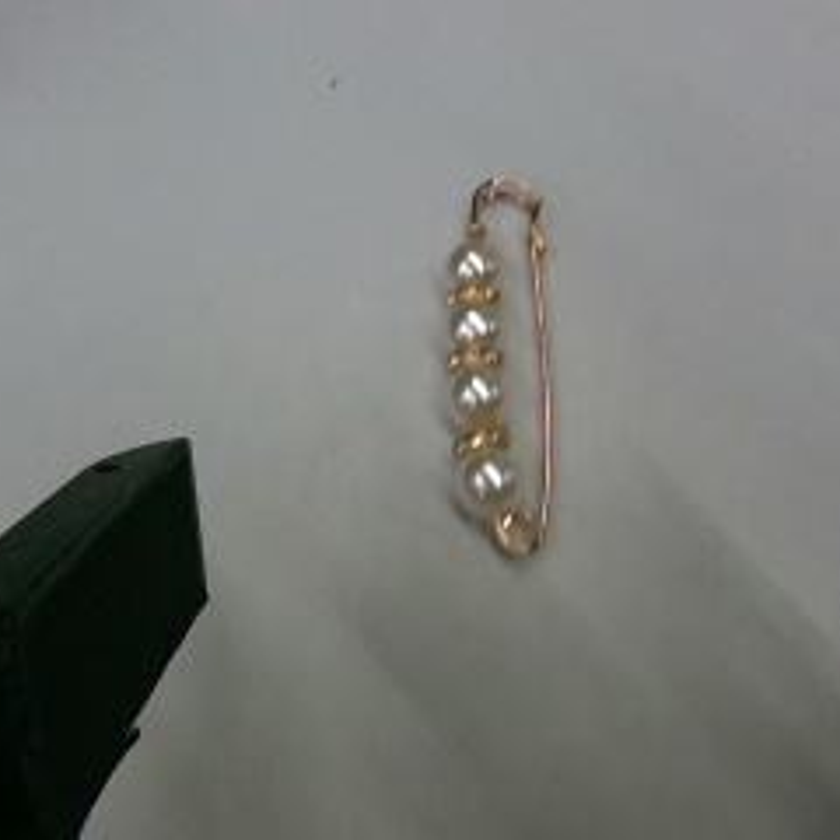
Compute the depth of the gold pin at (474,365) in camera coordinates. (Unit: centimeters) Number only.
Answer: 13
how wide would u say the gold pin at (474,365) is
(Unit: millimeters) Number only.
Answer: 19
